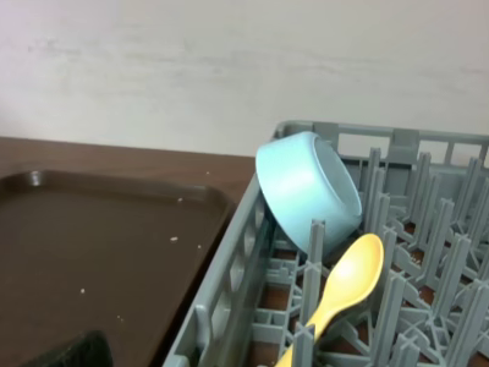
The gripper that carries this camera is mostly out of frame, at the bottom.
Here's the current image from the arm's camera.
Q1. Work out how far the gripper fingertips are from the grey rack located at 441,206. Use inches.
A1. 10.6 inches

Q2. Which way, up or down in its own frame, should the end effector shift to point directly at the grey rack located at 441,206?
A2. down

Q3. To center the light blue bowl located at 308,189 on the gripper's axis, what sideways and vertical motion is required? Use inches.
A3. 0.3 inches to the right, 1.6 inches down

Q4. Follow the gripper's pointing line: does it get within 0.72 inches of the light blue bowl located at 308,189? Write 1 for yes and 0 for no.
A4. 0

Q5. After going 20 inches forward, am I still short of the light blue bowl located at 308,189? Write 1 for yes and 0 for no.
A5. 0

